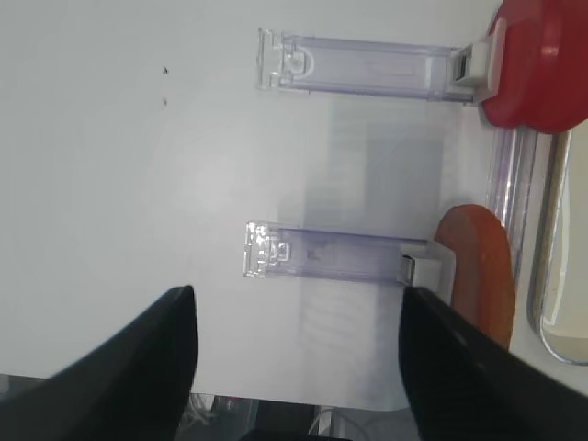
Looking through the camera, the spot at pixel (x=270, y=219) is about 32 centimeters away.
The spot at pixel (x=439, y=238) lies at roughly 29 centimeters from the camera.
The spot at pixel (x=378, y=48) appears at a camera distance of 30 centimeters.
